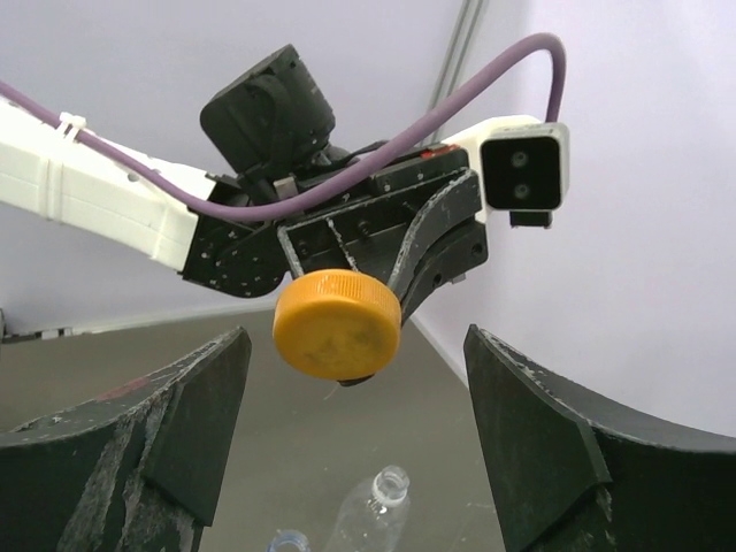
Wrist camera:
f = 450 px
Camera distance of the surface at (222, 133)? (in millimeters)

259 millimeters

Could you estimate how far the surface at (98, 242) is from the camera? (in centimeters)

71.6 centimeters

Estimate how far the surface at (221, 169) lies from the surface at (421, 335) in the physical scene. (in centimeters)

50.5 centimeters

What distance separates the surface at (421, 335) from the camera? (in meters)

0.944 meters

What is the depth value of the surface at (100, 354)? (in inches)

27.1 inches

